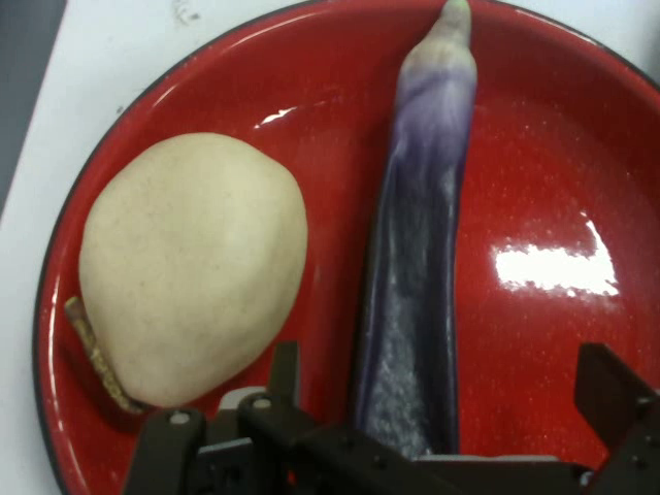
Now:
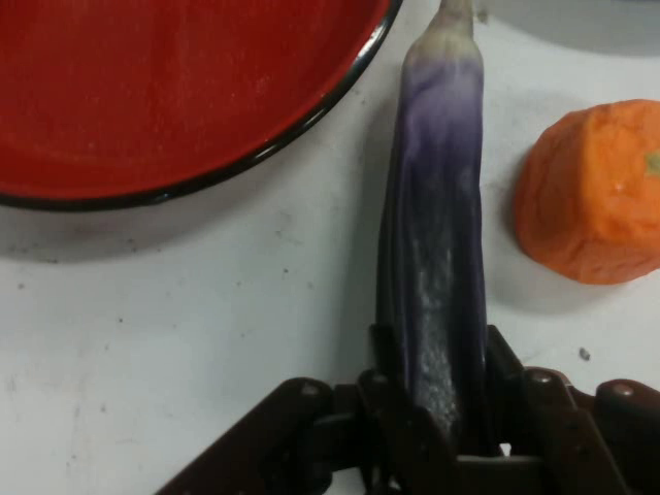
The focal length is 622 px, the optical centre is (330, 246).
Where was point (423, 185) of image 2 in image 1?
moved
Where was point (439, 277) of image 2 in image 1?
moved
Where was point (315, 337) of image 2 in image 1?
out of view
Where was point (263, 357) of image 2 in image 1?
out of view
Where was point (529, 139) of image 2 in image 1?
out of view
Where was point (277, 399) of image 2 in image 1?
on the gripper
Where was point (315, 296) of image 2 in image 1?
out of view
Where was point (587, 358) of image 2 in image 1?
out of view
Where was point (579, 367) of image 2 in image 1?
out of view
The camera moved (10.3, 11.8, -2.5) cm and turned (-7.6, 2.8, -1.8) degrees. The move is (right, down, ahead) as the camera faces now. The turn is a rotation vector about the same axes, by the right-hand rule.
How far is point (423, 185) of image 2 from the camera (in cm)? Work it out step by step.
Same point in image 1: it moved, so can't triangulate
Estimated depth ~ 17.6 cm
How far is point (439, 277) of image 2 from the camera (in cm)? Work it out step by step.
Same point in image 1: it moved, so can't triangulate
Estimated depth ~ 16.8 cm
